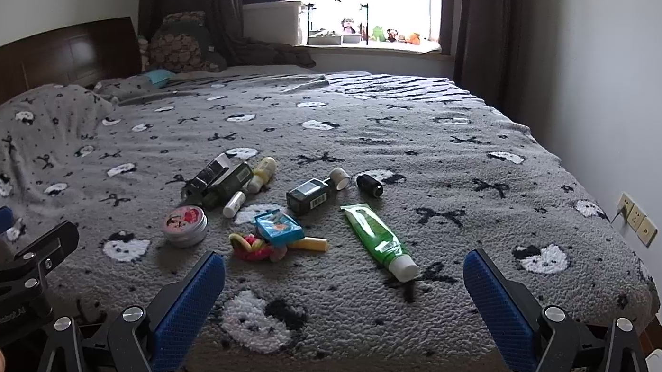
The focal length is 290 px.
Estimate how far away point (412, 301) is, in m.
0.29
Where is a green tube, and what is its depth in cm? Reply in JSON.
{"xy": [379, 240], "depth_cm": 36.7}
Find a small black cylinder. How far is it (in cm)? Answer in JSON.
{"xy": [370, 184], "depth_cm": 47.8}
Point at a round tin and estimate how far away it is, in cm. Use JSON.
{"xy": [185, 224], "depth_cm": 36.4}
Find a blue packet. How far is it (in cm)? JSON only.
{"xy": [277, 225], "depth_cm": 37.7}
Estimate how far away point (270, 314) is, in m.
0.28
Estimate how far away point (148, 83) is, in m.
1.23
